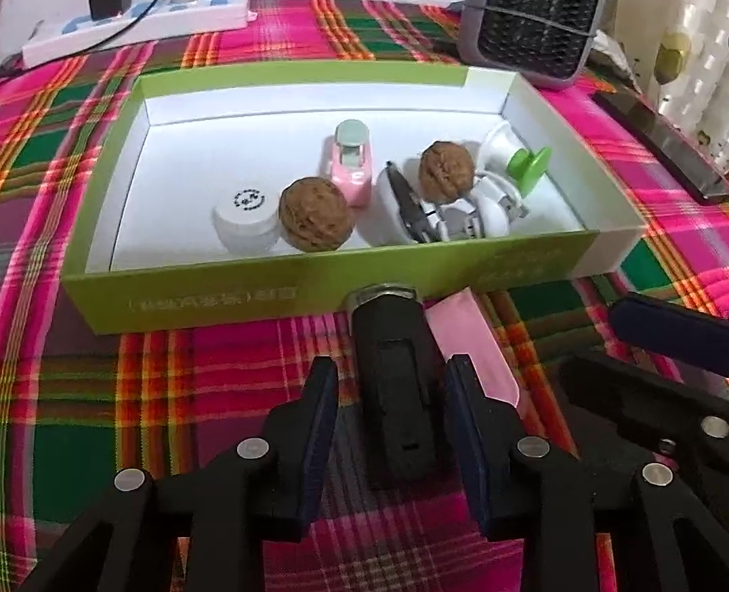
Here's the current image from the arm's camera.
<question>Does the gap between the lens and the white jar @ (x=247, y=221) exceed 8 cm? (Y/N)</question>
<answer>Y</answer>
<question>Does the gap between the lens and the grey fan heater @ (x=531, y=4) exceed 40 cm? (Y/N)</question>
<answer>N</answer>
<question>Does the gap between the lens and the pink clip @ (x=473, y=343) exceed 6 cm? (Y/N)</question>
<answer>Y</answer>
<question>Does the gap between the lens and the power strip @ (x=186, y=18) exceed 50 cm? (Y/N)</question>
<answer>N</answer>
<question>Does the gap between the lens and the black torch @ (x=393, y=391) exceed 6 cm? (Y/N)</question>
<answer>Y</answer>
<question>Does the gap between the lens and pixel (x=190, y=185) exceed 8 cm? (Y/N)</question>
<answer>Y</answer>
